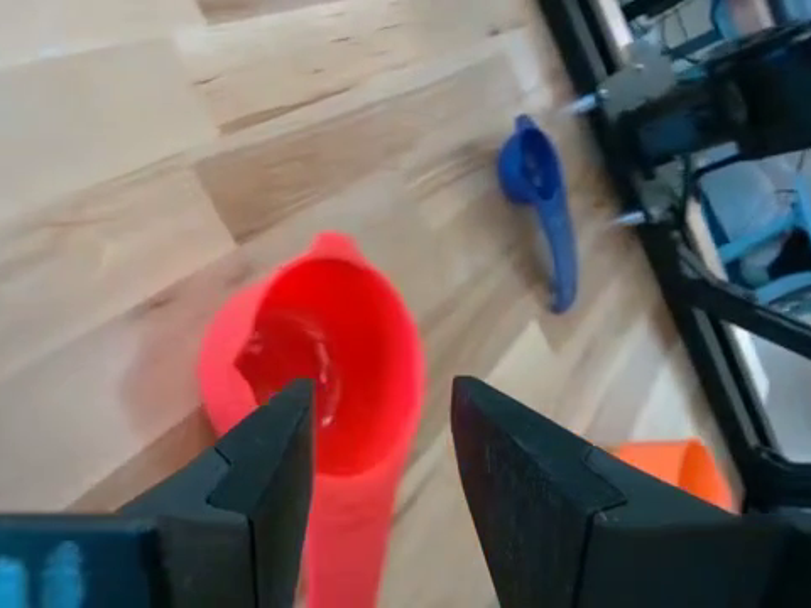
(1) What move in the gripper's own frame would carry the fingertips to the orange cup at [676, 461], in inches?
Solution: Right 7.9 in / down 5.9 in / forward 7.5 in.
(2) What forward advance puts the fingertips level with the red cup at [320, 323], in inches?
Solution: 4.4 in.
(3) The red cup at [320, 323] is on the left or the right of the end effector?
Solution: Left.
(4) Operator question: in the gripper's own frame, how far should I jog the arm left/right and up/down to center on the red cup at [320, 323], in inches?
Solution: Left 0.7 in / down 1.0 in.
